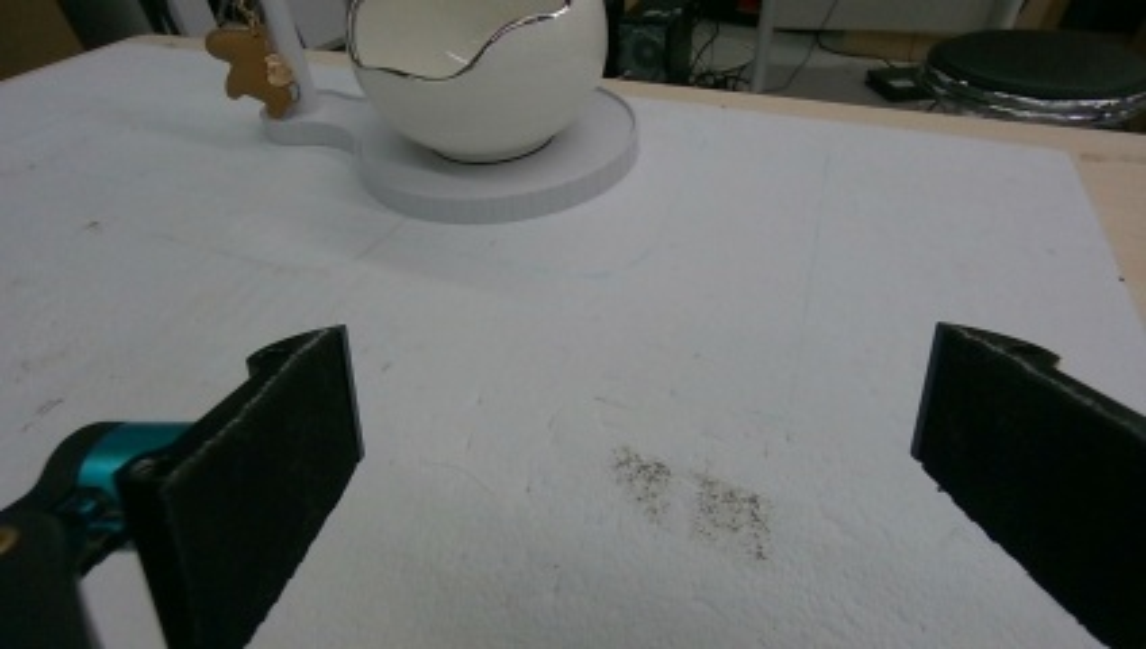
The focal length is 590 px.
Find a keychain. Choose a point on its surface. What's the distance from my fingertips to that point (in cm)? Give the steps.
Where the fingertips would meet: at (619, 357), depth ≈ 11.2 cm
Keychain: at (260, 77), depth ≈ 35.8 cm
Ahead = object depth − fingertip depth = 35.8 − 11.2 = 24.6 cm
Right of the fingertips ≈ -20.0 cm
Down from the fingertips ≈ -15.8 cm
Distance = √(ahead² + right² + down²) = √(24.6² + (-20.0)² + (-15.8)²) = 35.4 cm
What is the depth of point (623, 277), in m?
0.263
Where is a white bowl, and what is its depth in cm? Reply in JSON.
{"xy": [474, 68], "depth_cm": 25.8}
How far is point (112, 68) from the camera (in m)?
0.518
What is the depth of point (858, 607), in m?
0.155
